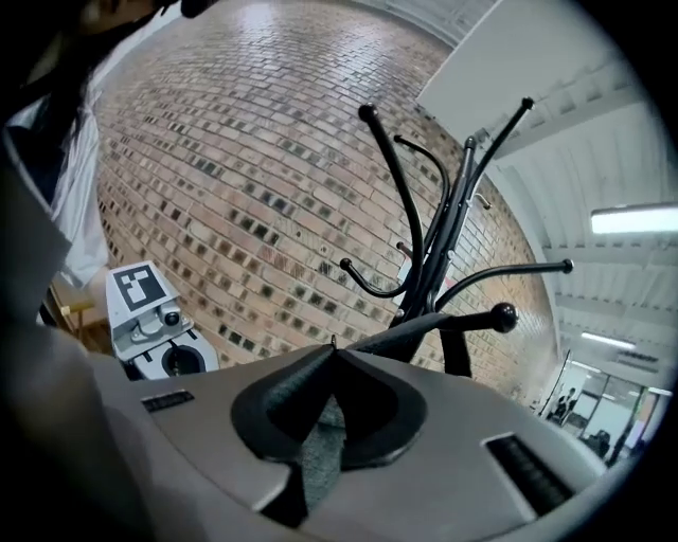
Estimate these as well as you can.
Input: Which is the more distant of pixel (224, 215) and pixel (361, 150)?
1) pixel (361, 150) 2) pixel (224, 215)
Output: 1)
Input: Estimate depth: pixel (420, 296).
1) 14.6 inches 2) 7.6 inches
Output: 2)
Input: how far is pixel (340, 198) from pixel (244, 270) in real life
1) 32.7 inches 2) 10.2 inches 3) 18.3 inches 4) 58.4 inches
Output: 3)
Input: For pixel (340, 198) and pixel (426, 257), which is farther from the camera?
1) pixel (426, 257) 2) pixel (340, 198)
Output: 2)
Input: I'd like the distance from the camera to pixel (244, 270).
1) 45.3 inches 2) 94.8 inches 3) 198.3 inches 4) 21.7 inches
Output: 4)
